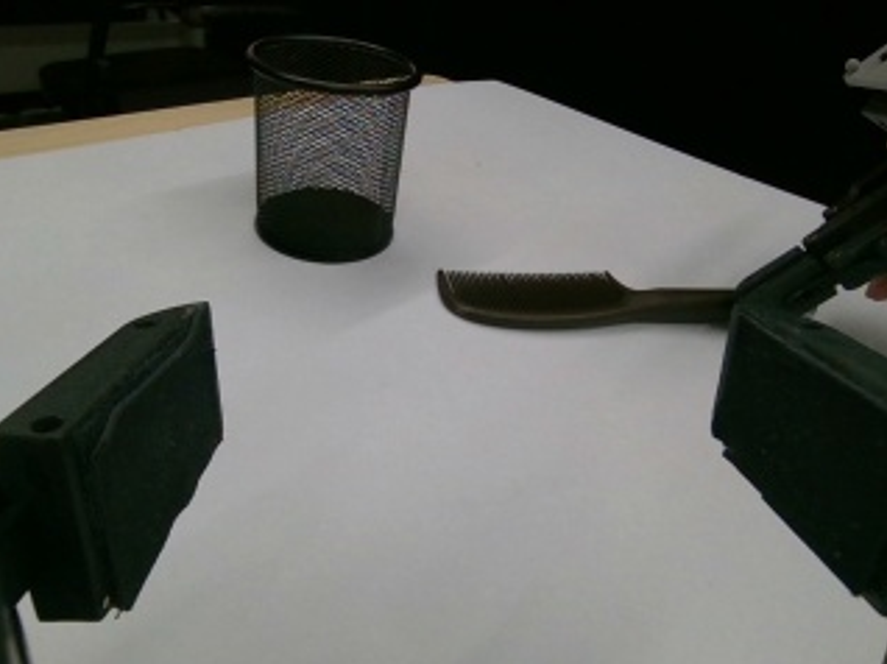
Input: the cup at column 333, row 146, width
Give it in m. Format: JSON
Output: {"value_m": 0.076}
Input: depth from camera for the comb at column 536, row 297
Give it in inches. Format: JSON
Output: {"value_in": 13.2}
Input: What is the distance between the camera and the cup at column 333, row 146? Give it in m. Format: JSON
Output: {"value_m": 0.302}
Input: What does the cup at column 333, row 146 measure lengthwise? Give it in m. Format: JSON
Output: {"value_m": 0.127}
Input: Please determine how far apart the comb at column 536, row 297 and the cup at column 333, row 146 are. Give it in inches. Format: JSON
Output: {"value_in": 5.3}
